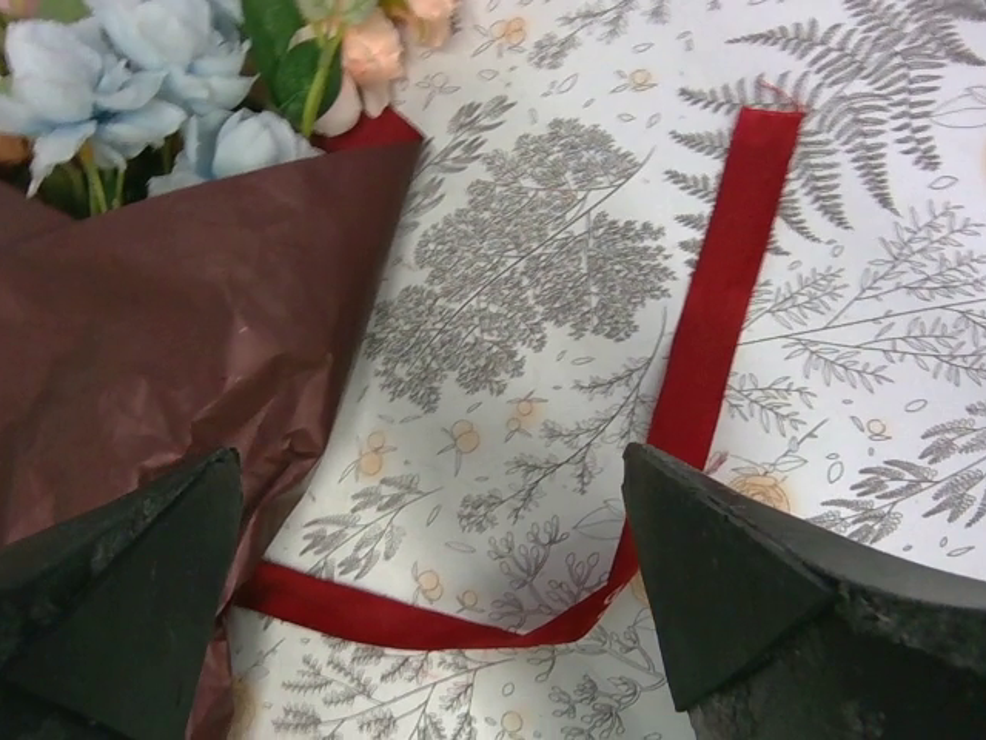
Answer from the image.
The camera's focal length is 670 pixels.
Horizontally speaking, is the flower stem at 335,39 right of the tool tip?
no
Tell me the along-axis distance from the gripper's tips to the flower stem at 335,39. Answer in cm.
22.0
